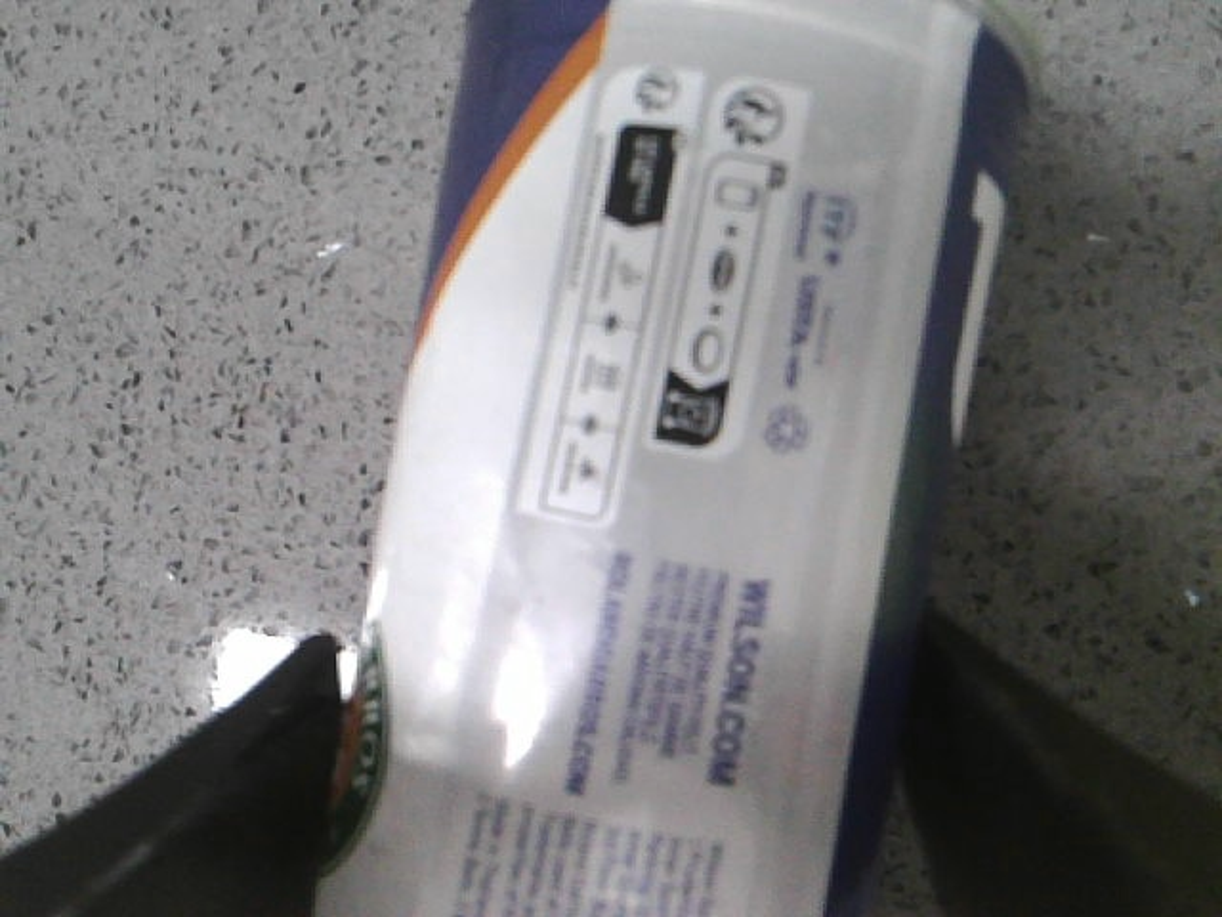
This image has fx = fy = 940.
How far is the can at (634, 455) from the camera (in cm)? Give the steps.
Real span ≈ 5.8 cm
Edges: (401, 414), (935, 509)
Span in the image = √((935 - 401)² + (509 - 414)²) = 542 px
Depth = focal length · real span / span in the image = 940 · 5.8 / 542 = 10.1 cm
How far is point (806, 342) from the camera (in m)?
0.093
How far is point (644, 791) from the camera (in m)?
0.089
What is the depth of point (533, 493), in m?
0.093
